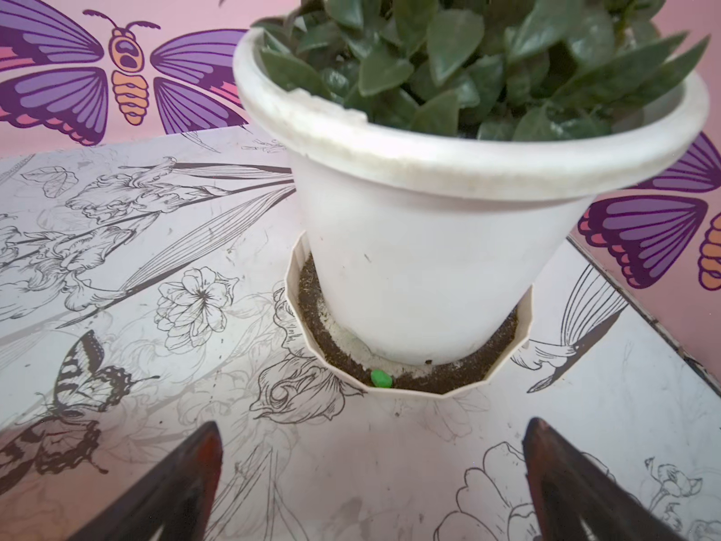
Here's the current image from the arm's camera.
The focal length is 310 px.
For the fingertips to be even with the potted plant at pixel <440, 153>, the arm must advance 0.4 inches.
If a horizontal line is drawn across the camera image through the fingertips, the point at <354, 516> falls below it.
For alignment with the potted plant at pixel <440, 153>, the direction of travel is right.
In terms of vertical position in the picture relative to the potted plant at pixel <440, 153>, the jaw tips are further down.
